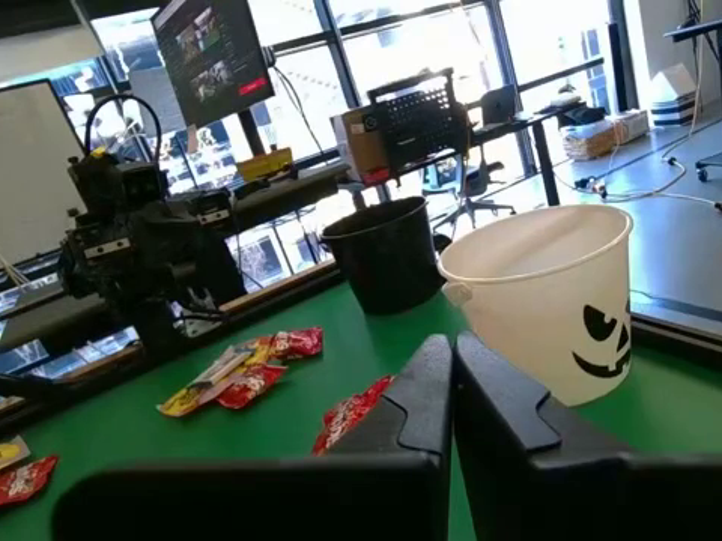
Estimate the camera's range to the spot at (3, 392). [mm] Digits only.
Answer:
661
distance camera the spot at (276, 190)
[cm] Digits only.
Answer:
115.9
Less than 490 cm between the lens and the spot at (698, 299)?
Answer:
Yes.
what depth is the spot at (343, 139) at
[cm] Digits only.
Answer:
260.8
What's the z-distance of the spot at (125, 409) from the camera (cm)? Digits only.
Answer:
62.2
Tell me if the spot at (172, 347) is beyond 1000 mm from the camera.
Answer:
No.
